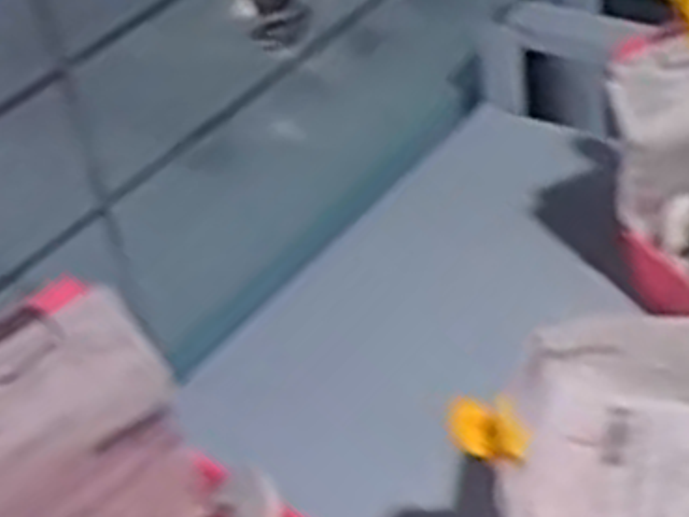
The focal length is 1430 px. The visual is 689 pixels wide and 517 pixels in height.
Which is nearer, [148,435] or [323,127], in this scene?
[148,435]

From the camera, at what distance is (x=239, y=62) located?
114.0cm

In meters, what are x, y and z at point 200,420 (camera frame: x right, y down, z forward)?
(-0.109, 0.126, 1.131)

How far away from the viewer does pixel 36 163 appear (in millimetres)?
998

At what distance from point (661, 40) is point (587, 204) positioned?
193 mm

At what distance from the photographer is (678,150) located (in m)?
1.058

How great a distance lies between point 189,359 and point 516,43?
1.425 ft

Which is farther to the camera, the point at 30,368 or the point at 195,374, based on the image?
the point at 195,374

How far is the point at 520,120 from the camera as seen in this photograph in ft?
4.494

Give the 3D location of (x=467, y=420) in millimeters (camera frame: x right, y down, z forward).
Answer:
(70, 93, 814)

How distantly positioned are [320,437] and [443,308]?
15.3 centimetres

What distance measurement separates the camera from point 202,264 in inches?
61.59

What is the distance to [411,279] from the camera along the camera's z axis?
1.205 metres

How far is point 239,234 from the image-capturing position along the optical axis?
1.583 metres

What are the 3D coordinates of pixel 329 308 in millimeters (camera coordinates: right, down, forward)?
(-11, 42, 1202)

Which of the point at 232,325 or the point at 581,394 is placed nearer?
the point at 581,394

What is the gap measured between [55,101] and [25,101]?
2.4 centimetres

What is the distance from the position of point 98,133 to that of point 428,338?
31.3cm

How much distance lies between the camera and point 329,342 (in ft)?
3.862

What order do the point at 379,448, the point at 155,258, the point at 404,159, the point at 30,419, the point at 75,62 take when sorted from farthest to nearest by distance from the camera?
the point at 155,258 → the point at 404,159 → the point at 379,448 → the point at 75,62 → the point at 30,419

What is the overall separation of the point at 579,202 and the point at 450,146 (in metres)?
0.174

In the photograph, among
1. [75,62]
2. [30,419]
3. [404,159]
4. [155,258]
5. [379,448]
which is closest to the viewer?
[30,419]

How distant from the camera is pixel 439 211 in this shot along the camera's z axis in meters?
1.248
